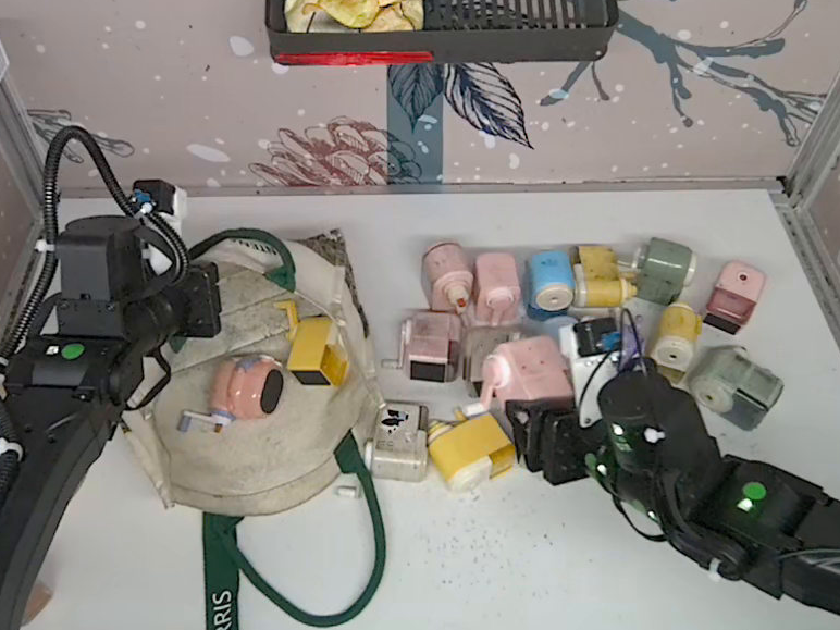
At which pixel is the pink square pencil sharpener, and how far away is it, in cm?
(736, 292), 102.4 cm
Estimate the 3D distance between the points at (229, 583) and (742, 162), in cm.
97.4
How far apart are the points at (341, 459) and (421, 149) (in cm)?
52.4
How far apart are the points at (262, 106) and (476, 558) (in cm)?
68.8
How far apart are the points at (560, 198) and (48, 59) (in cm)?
78.6
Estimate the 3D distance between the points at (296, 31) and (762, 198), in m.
0.779
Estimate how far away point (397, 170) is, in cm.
125.5
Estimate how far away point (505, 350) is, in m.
0.787
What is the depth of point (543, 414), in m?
0.704
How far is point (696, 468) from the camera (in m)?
0.590
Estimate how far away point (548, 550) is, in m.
0.878
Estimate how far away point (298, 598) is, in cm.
84.1
